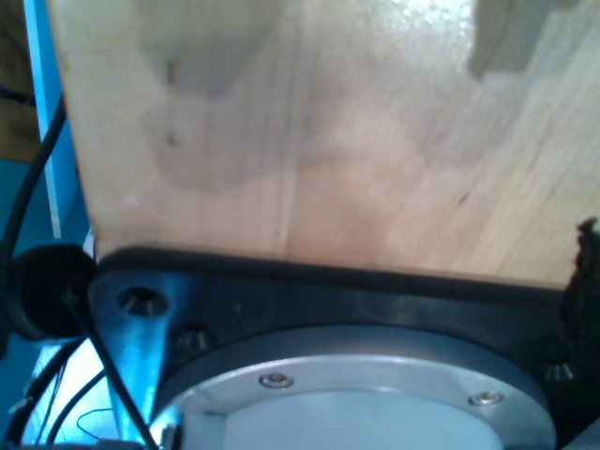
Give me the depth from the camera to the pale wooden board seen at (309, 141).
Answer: 10.9 centimetres
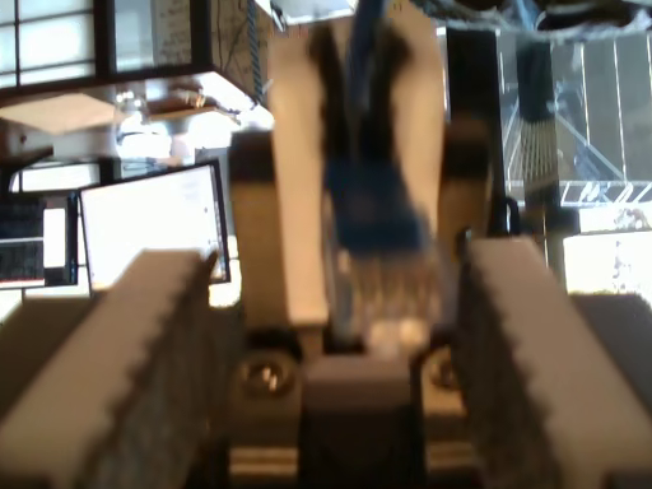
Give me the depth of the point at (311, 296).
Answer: 11.4 centimetres
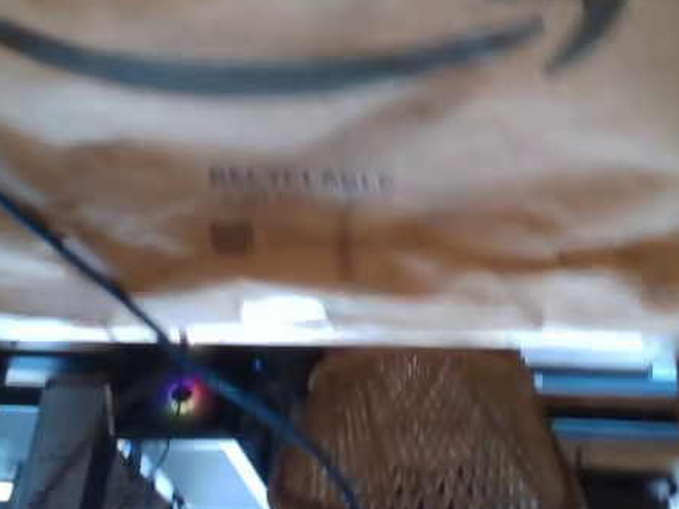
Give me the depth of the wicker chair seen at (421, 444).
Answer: 150.8 centimetres
